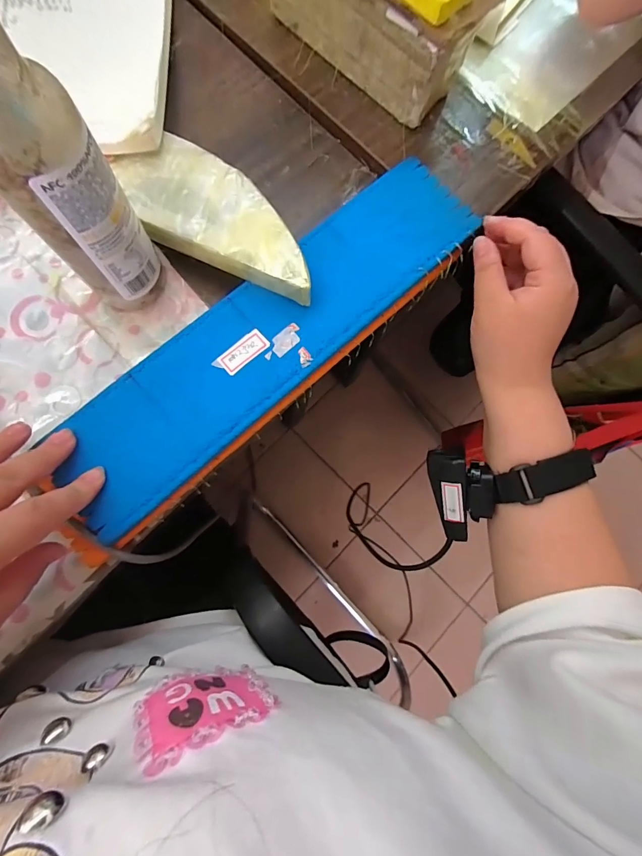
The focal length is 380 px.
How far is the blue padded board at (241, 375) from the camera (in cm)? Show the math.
Edges: (83, 522), (457, 199)
Actual size ≈ 34.6 cm
Size in pixels = √((457 - 83)² + (522 - 199)²) = 494 px
Depth = focal length · actual size / size in pixels = 380 · 34.6 / 494 = 26.6 cm
